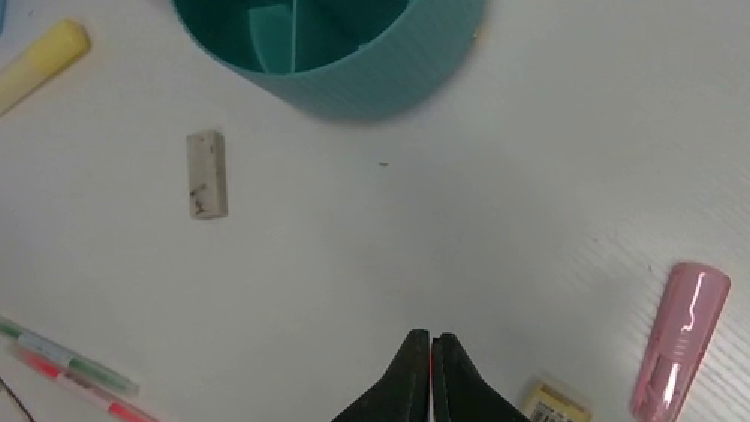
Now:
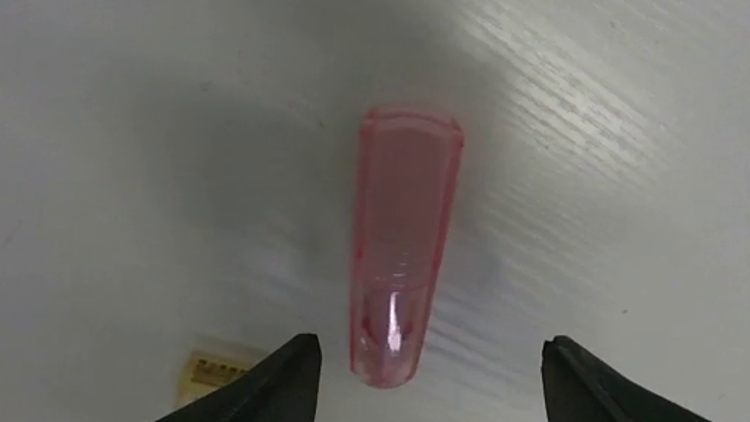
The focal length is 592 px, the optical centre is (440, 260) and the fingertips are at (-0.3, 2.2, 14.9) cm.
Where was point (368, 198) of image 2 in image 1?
[671, 305]
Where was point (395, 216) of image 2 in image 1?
[685, 317]
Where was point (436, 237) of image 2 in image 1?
[704, 336]
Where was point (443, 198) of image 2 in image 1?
[714, 314]
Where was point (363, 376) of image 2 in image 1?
[639, 418]
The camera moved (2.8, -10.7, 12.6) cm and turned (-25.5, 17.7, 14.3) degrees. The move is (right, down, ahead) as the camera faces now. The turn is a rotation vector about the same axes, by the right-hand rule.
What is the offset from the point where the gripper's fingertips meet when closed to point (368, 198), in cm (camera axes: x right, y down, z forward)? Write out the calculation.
Same point in image 1: (671, 305)
Lens distortion: small
Corrected for the turn = (671, 305) rotated by (25.5, -17.7, -14.3) degrees = (457, 0)
Shift in y = 0 - 198 = -198 px
Pixels from centre = 0 - 260 = -260 px
Depth = (focal length × move down - pixels from centre × move ahead) / shift = (592 × (-10.7) - (-260) × 12.6) / (-198) = (-6334.4 - (-3276)) / (-198) = -3058.4 / (-198) = 15.4 cm
Right of the camera = (x - centre x) × depth / focal length = (368 - 440) × 15.4 / 592 = -1.9 cm
Down from the camera = (y - centre y) × depth / focal length = (198 - 260) × 15.4 / 592 = -1.6 cm
From the fingertips = (right, down, depth) - fingertips = (-1.9, -1.6, 15.4) - (-0.3, 2.2, 14.9) = (-1.6, -3.8, 0.5) cm
Between the fingers? no
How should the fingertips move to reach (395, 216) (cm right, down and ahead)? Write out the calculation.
Same point in image 1: (685, 317)
Lens distortion: small
Corrected for the turn = (685, 317) rotated by (25.5, -17.7, -14.3) degrees = (472, 10)
Shift in y = 10 - 216 = -206 px
Pixels from centre = 10 - 260 = -250 px
Depth = (focal length × move down - pixels from centre × move ahead) / shift = (592 × (-10.7) - (-250) × 12.6) / (-206) = (-6334.4 - (-3150)) / (-206) = -3184.4 / (-206) = 15.5 cm
Right of the camera = (x - centre x) × depth / focal length = (395 - 440) × 15.5 / 592 = -1.2 cm
Down from the camera = (y - centre y) × depth / focal length = (216 - 260) × 15.5 / 592 = -1.2 cm
From the fingertips = (right, down, depth) - fingertips = (-1.2, -1.2, 15.5) - (-0.3, 2.2, 14.9) = (-0.9, -3.4, 0.6) cm
Between the fingers? no
